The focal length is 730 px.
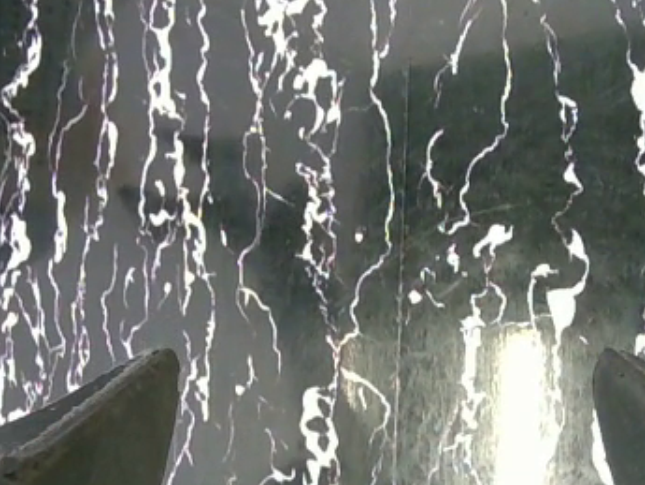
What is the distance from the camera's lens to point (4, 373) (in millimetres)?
606

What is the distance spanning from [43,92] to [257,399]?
313 millimetres

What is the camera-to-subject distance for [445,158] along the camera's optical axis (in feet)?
1.25

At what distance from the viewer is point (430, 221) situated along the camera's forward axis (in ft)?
1.26

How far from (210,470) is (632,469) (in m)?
0.38

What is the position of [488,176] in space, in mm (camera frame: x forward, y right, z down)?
(366, 84, -33)

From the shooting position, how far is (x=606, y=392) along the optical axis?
0.14 metres

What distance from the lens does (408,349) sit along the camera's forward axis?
38.7cm

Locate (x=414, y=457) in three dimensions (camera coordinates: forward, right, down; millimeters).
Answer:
(381, 49, 114)

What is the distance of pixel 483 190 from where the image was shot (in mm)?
367

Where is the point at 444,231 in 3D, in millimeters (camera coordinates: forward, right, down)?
(379, 64, -6)

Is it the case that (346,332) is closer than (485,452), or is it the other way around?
(485,452)

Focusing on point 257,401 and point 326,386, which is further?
point 257,401

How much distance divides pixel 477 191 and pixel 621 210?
0.242 feet

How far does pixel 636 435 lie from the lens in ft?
0.39

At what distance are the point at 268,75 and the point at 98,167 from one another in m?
0.17

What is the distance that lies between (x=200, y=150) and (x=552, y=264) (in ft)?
0.81

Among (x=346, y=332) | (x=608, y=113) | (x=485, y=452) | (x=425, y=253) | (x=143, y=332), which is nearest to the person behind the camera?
(x=608, y=113)

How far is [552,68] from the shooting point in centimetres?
35.0

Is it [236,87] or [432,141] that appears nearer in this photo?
[432,141]

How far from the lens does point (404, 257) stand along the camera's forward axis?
1.287 feet

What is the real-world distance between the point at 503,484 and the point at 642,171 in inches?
6.45

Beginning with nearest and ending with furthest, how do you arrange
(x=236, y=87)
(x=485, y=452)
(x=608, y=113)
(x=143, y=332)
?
(x=608, y=113) → (x=485, y=452) → (x=236, y=87) → (x=143, y=332)
